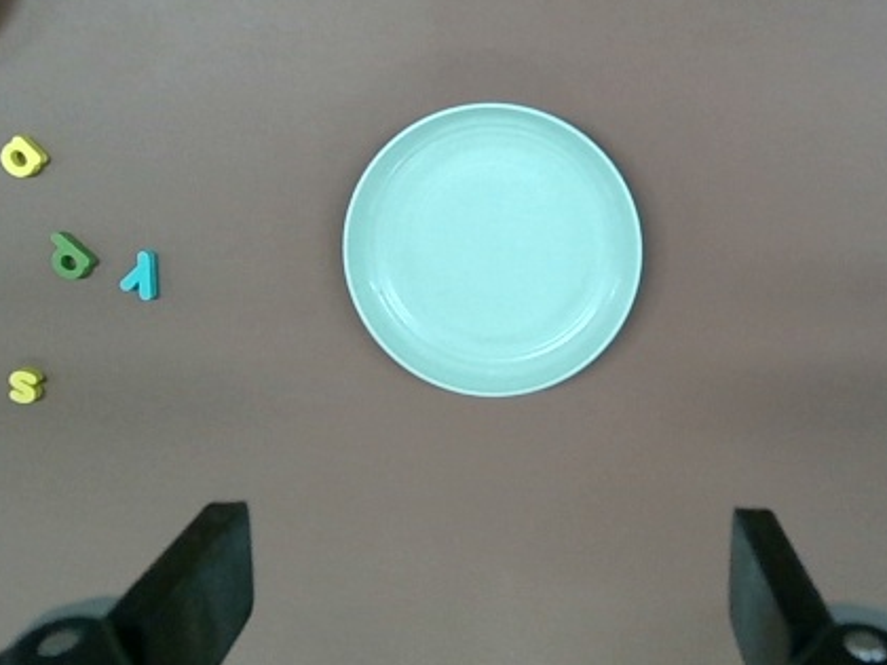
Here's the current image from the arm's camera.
**Question:** Is the blue plate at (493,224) within 50 mm of the gripper's line of approach? Answer yes or no.
**Answer:** yes

**Question:** What is the depth gap between the gripper fingertips and the blue plate, along the approach direction only? (in mm)
**Answer:** Projected onto the approach axis, the distance from the fingertips to the blue plate comes to 399 mm.

